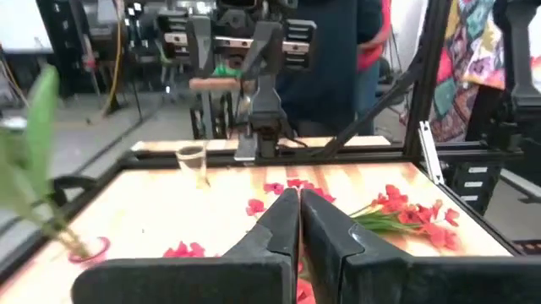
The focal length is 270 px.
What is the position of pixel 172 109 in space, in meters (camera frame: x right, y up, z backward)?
(-1.577, 0.721, -4.299)

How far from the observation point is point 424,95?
0.617 m

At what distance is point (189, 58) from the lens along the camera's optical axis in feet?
1.117

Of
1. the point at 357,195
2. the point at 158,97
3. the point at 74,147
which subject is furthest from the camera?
the point at 158,97

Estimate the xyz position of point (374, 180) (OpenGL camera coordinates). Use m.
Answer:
(0.229, -0.057, -0.615)

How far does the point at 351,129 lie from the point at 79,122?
449.4 cm

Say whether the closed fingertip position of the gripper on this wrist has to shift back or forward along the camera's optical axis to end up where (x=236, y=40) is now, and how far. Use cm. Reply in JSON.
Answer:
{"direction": "forward", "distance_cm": 21.7}

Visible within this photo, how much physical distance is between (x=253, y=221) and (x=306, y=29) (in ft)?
1.076

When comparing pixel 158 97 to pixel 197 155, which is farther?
pixel 158 97

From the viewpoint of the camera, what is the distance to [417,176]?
24.69 inches

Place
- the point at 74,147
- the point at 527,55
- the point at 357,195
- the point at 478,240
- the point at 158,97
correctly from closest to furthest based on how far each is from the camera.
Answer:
the point at 478,240 → the point at 357,195 → the point at 527,55 → the point at 74,147 → the point at 158,97

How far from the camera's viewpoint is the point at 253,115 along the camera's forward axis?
631mm

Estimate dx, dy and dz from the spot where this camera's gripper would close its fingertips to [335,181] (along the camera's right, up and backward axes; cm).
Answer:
(12.9, -4.1, -50.2)

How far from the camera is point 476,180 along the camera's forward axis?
2.325 feet

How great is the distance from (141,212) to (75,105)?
538.7 cm

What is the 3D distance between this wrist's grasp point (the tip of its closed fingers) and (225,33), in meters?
0.282

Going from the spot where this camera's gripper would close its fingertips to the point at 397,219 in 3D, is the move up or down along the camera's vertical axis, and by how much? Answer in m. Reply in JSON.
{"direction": "down", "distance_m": 0.088}

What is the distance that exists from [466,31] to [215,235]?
276.8 cm

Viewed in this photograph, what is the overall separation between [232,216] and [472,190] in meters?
0.644

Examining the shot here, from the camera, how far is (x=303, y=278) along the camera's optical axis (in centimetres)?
35.2

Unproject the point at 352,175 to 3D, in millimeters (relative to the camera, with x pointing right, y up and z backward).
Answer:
(186, -47, -638)

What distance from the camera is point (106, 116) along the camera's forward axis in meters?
4.147

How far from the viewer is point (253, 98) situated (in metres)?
0.635

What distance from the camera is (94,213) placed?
0.524 meters

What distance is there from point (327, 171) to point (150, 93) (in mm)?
4612

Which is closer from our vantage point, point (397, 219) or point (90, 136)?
point (397, 219)
